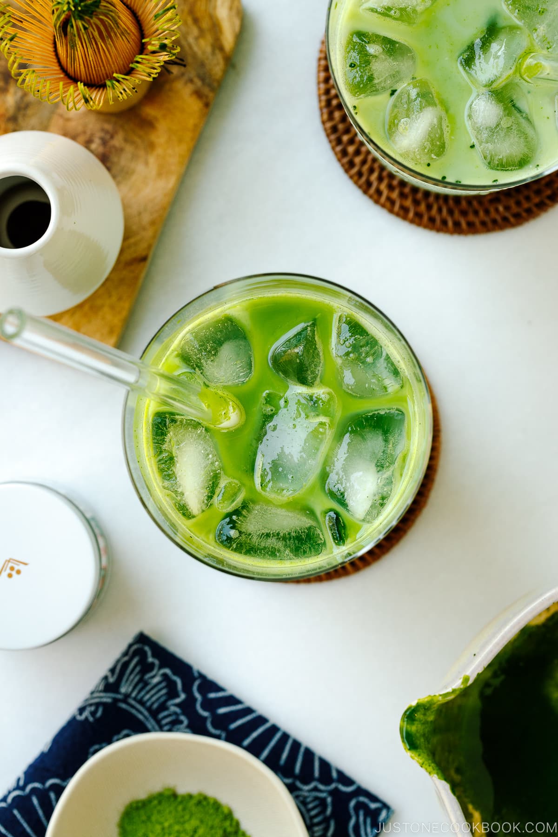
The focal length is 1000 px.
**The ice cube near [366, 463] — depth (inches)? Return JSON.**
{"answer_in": 10.4}

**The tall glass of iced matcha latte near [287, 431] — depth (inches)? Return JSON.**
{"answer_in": 10.5}

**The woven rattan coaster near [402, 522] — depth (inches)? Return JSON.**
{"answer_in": 11.7}

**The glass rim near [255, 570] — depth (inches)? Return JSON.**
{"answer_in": 10.4}

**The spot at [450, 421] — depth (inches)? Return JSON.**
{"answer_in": 11.8}

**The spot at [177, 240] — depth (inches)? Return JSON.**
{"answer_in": 12.0}

